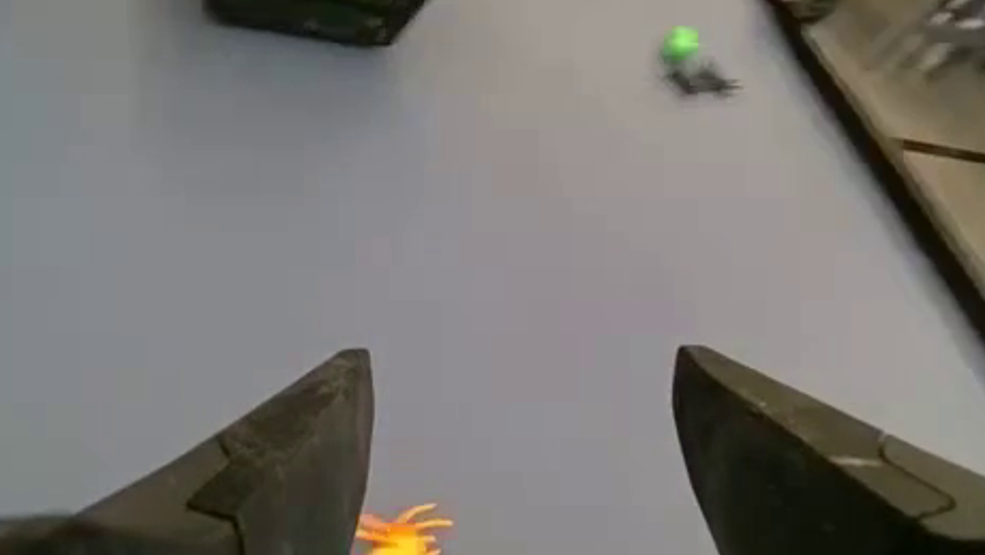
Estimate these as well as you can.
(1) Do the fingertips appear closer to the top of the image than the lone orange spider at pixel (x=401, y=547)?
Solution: yes
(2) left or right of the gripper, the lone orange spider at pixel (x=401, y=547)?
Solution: left
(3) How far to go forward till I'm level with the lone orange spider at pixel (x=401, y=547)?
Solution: 2.7 in
